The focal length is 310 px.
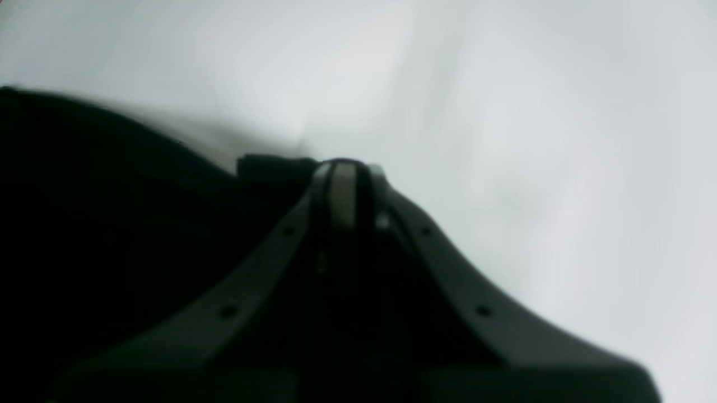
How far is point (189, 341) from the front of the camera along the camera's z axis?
0.170 ft
